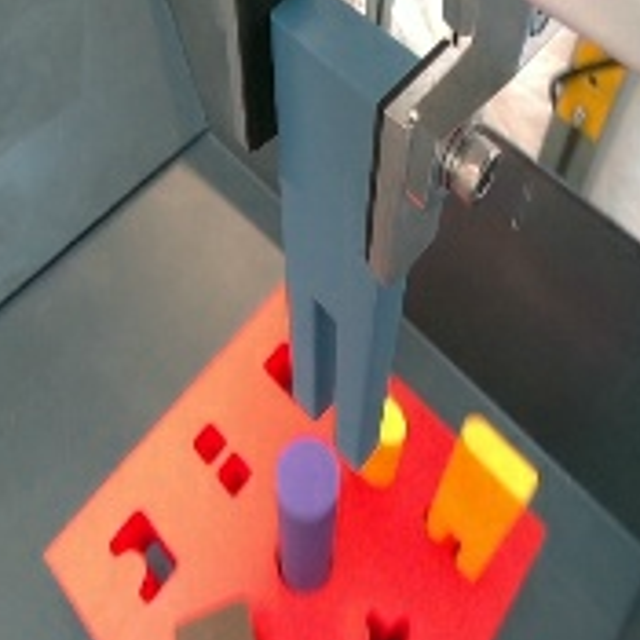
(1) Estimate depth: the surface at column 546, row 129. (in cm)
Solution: Approximately 47.0 centimeters
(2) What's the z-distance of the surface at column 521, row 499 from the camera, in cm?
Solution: Approximately 28.2 centimeters
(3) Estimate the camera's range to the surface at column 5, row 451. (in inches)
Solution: Approximately 17.3 inches
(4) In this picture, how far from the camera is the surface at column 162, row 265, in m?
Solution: Approximately 0.520 meters
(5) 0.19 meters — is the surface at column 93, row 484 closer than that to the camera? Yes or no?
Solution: No
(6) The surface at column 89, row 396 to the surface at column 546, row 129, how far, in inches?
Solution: Approximately 16.1 inches
